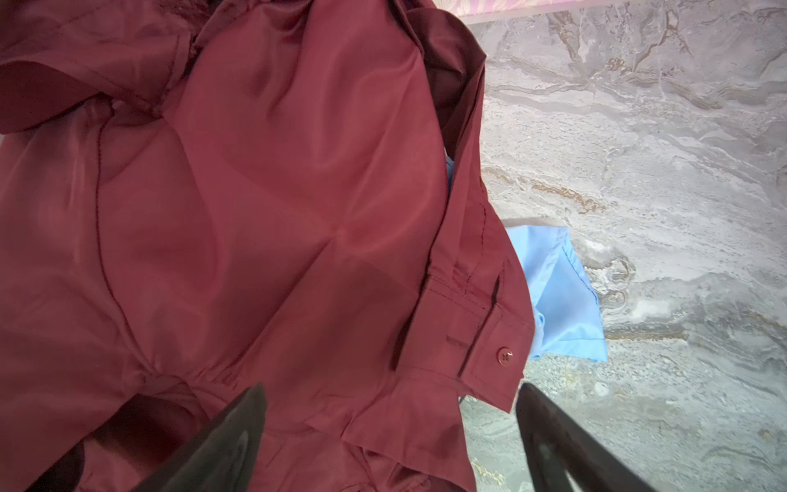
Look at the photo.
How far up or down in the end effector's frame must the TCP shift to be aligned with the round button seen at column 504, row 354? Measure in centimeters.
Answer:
The gripper should go 6.6cm down.
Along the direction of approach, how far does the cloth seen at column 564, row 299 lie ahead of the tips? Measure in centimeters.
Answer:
I'd say 12.6cm.
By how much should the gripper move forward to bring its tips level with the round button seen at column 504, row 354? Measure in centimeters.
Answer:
7.9cm or so.
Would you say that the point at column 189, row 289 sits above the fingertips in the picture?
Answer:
Yes.
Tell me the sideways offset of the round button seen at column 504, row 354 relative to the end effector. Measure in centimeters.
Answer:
Probably 8.2cm right.
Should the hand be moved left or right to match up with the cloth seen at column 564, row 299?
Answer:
Right, I think.
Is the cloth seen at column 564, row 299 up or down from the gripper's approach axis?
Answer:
It's down in the gripper's frame.
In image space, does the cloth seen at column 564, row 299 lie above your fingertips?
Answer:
Yes.
